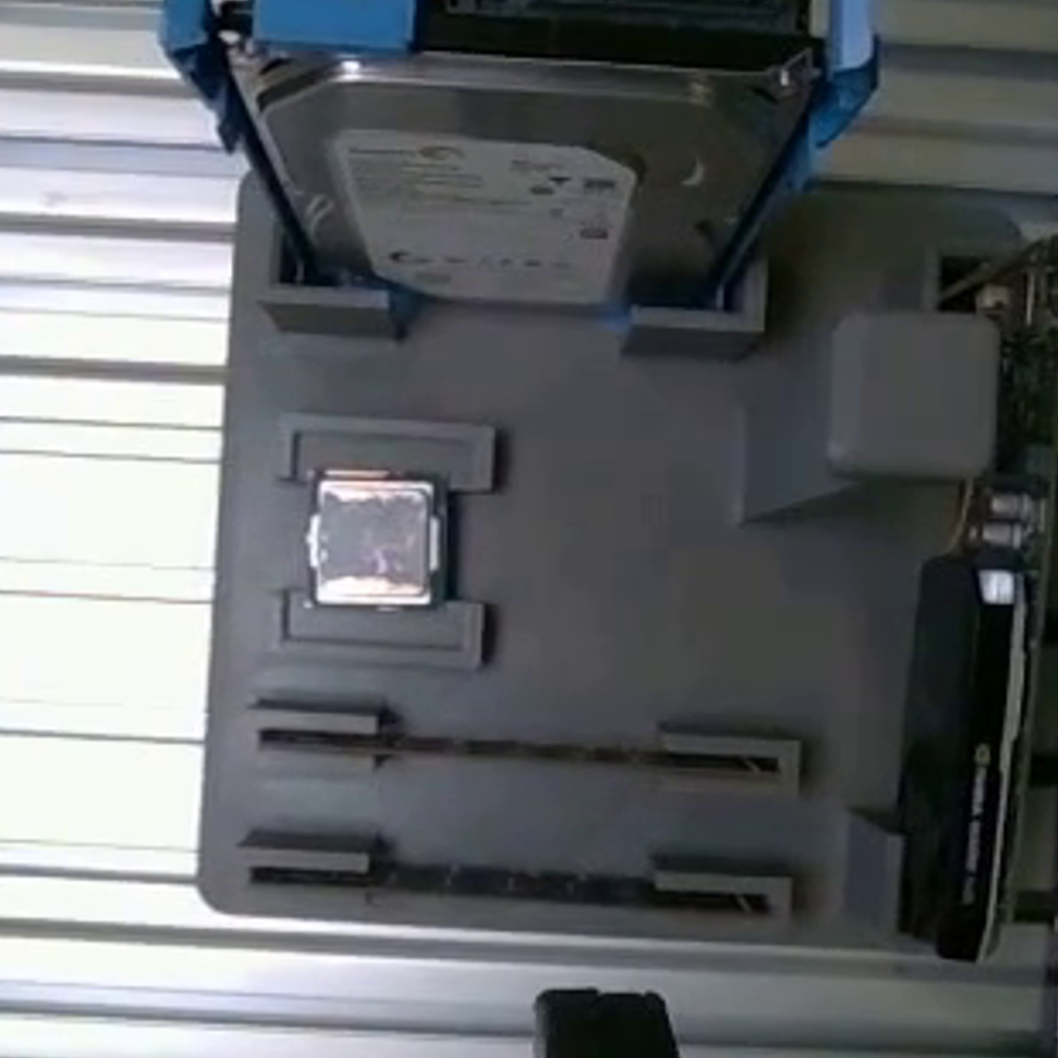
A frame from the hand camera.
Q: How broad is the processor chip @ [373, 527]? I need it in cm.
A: 3.5 cm.
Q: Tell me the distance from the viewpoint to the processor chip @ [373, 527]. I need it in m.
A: 0.357 m.
